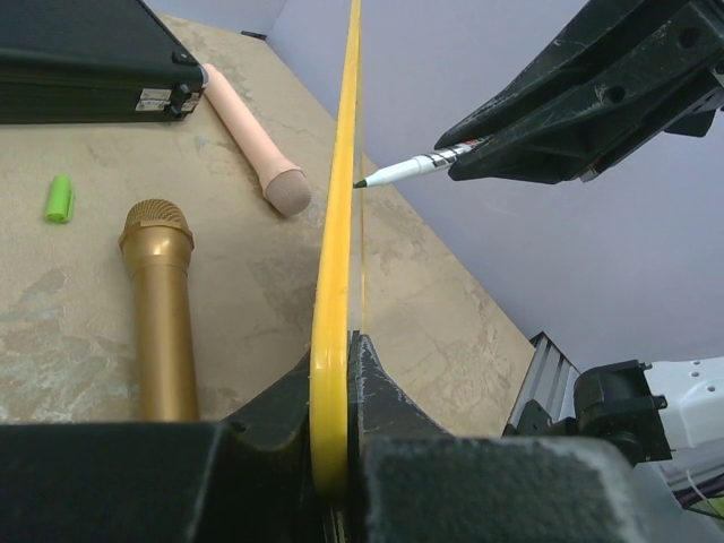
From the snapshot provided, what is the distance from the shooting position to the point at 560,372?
681 mm

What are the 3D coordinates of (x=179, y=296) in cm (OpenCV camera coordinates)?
(-12.8, 1.5, 29.6)

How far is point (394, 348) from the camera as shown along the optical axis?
18.13 inches

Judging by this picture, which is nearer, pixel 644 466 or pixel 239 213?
pixel 239 213

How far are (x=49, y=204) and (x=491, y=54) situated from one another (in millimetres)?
606

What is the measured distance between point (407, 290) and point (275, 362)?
0.785 feet

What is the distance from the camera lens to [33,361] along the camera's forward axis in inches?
9.66

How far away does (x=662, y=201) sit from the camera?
0.60m

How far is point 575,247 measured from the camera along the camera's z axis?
0.67 meters

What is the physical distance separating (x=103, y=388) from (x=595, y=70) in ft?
1.07

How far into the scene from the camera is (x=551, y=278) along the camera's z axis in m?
0.69

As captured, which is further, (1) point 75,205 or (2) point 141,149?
(2) point 141,149

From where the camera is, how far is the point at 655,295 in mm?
634

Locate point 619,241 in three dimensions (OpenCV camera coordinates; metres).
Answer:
(0.364, -0.049, 0.637)

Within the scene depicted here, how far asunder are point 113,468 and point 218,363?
0.986 ft

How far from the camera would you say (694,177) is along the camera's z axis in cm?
57.8

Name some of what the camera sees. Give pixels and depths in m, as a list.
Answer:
- gold microphone (161,304): 0.284 m
- pink handle (255,141): 0.484 m
- green cap (59,198): 0.307 m

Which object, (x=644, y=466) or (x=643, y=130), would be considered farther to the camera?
(x=644, y=466)
